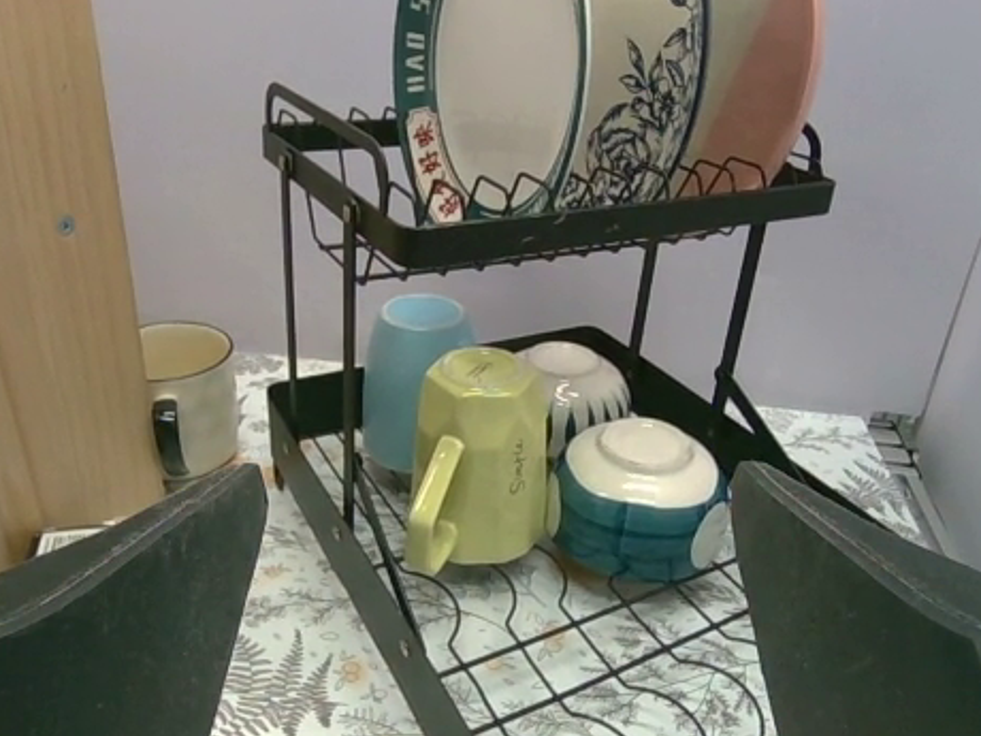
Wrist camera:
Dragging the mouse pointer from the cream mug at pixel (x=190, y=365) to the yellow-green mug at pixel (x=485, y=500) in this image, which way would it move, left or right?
Right
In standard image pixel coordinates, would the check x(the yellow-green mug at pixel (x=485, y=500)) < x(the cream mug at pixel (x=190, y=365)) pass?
No
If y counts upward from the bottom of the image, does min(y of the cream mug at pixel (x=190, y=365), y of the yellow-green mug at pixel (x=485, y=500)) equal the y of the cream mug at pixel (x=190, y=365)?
No
